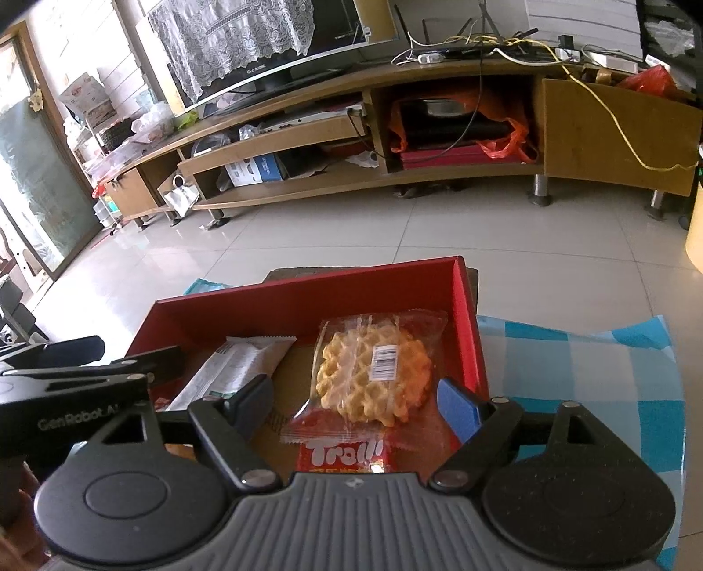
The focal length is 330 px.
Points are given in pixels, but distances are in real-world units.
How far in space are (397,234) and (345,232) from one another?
15.6cm

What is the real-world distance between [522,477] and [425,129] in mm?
824

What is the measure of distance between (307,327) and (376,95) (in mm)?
657

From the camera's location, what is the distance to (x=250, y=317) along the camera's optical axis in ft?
0.909

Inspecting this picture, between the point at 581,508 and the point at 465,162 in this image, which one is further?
the point at 465,162

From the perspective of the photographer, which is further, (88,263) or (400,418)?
(88,263)

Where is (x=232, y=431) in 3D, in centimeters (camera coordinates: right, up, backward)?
(-3.0, -3.2, -7.4)

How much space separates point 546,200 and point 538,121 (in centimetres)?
22.4

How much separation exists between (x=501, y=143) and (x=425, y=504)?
2.643ft

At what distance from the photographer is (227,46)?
76.4cm

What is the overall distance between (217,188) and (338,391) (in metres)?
1.138

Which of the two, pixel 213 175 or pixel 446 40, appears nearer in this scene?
pixel 446 40

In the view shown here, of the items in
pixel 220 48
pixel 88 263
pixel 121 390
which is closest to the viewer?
pixel 121 390

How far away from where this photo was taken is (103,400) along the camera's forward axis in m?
0.082

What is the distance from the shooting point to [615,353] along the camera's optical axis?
19.7cm

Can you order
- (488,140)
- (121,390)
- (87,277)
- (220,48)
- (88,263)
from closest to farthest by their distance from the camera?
(121,390)
(488,140)
(220,48)
(87,277)
(88,263)

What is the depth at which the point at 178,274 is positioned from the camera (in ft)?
3.432

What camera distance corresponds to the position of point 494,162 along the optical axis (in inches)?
26.87

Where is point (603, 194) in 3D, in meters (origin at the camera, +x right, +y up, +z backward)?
(0.736, 0.328, -0.716)

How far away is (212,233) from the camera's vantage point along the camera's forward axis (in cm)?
116.2

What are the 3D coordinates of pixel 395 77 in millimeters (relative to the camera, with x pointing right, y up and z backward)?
(94, 518, -609)

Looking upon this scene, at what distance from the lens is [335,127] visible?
27.27 inches

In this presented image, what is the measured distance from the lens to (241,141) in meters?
0.821
